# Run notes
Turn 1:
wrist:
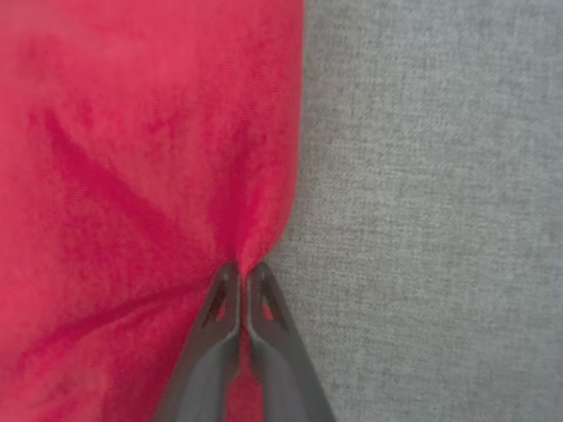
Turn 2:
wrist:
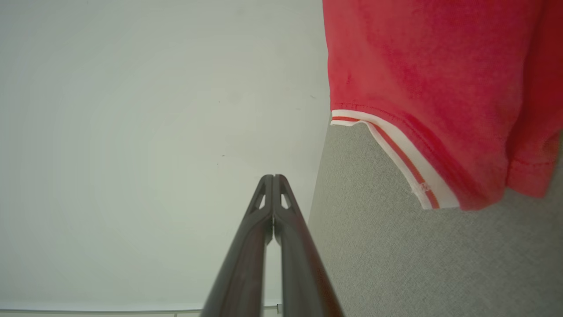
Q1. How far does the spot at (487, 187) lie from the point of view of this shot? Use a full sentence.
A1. Relative to the camera, the spot at (487, 187) sits at a depth of 102mm.

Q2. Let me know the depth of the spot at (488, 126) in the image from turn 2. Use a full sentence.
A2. From the lens, the spot at (488, 126) in the image from turn 2 is about 93mm away.

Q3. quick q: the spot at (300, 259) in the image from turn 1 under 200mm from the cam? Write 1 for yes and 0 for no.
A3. 1

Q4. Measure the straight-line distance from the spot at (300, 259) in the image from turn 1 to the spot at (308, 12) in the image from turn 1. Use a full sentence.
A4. The segment joining the spot at (300, 259) in the image from turn 1 and the spot at (308, 12) in the image from turn 1 has a length of 63mm.

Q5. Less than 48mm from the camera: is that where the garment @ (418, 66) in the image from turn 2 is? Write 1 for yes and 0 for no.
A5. 0

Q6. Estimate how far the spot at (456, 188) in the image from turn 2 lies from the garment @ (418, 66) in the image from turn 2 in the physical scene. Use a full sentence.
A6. A straight line from the garment @ (418, 66) in the image from turn 2 to the spot at (456, 188) in the image from turn 2 would be 68mm long.

